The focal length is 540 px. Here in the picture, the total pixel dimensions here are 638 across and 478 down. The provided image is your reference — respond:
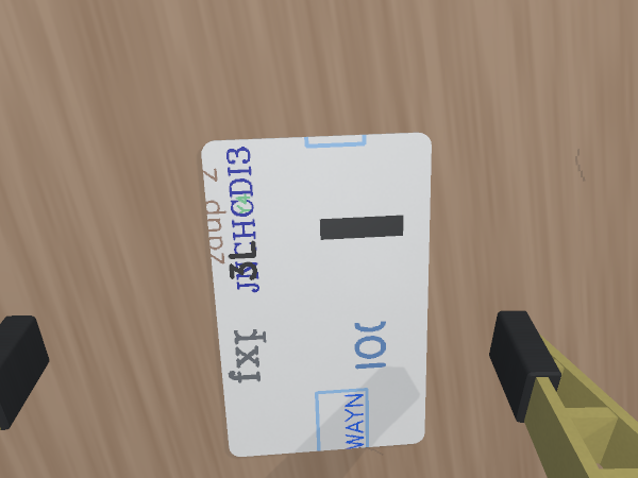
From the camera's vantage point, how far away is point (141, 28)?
117mm

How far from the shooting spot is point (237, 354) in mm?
140

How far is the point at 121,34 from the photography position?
117 millimetres

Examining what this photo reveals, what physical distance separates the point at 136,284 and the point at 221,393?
3.7cm

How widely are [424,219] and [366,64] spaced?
4.0 centimetres

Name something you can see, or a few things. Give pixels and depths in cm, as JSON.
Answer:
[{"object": "card", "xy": [320, 289], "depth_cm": 13.7}]

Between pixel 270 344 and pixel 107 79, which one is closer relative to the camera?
pixel 107 79

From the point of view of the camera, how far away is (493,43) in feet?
0.40

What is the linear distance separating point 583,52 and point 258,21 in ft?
0.25

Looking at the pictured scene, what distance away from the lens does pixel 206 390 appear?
143mm

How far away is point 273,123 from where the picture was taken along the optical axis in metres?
0.12

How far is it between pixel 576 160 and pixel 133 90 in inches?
4.18

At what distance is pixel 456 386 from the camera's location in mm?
148

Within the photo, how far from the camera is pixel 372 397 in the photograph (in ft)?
0.48

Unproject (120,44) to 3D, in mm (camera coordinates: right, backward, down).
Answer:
(-43, -118, -43)

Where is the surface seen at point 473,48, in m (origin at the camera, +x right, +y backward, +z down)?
(0.035, -0.123, -0.044)

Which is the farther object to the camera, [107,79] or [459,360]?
[459,360]
